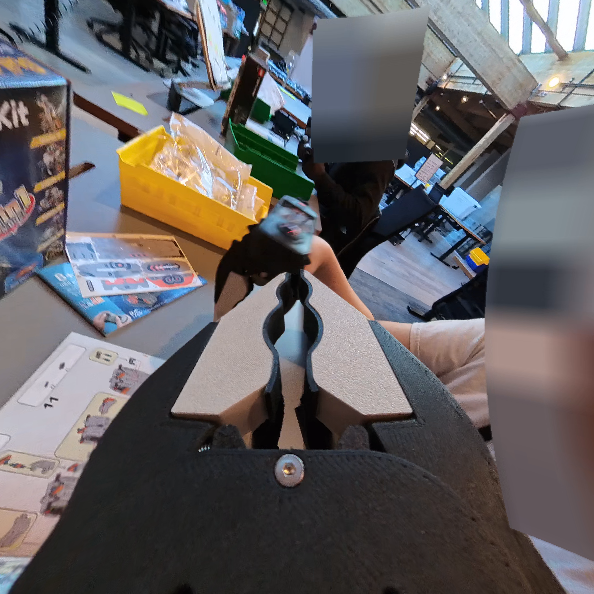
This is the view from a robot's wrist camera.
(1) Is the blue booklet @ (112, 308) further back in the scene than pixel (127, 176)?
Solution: No
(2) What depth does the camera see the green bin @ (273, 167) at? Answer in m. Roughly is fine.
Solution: About 0.76 m
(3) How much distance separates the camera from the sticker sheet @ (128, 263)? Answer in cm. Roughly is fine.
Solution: About 40 cm
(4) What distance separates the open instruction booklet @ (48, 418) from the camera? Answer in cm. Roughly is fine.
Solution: About 24 cm
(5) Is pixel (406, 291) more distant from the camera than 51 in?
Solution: Yes
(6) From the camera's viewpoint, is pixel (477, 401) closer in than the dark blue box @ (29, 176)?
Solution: No
